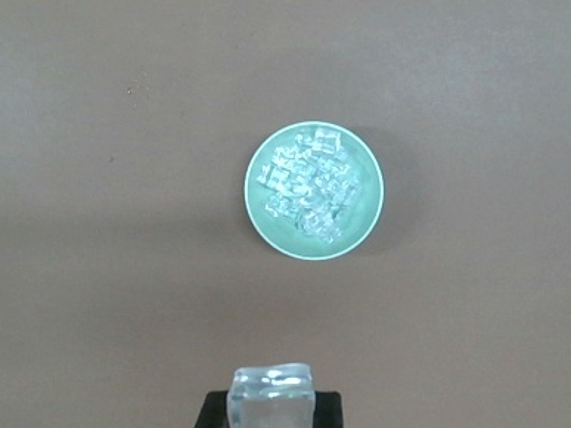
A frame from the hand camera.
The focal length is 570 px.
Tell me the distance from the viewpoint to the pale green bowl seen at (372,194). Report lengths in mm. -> 555mm
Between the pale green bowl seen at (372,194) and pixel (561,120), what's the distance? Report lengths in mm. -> 207mm
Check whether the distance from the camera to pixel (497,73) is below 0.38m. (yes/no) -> no
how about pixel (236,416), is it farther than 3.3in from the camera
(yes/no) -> yes
